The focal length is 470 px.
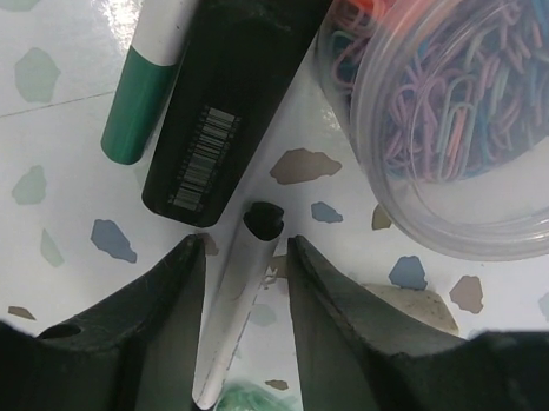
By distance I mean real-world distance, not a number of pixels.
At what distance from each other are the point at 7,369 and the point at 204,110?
85mm

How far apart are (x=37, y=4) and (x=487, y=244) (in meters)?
0.117

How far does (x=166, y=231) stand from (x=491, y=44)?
10.6cm

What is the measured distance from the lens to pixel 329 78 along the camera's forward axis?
122mm

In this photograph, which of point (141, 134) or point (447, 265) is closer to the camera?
point (141, 134)

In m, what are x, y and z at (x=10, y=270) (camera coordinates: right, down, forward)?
(-0.090, 0.022, 0.153)

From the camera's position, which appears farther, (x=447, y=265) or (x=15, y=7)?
(x=447, y=265)

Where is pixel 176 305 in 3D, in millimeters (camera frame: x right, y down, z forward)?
(-20, 20, 94)

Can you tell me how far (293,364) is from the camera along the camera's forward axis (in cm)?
19.0

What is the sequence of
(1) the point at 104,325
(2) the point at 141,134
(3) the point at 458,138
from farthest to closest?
1. (2) the point at 141,134
2. (3) the point at 458,138
3. (1) the point at 104,325

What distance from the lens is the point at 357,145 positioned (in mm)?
85

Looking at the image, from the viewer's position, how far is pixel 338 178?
14.4cm

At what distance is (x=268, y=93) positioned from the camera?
112 mm

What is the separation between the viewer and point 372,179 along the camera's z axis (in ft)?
0.287

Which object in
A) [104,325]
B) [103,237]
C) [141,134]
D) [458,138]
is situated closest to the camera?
[104,325]

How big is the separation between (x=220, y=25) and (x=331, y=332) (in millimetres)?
69

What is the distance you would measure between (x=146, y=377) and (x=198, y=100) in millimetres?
67

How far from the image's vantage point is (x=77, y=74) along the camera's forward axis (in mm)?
119

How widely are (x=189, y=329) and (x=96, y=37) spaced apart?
3.05 inches

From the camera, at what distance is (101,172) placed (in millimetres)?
136

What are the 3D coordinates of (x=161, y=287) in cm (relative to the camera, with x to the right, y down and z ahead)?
(-2.4, 1.7, 9.7)

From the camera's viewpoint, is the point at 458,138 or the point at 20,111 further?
the point at 20,111

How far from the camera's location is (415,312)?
0.161 m
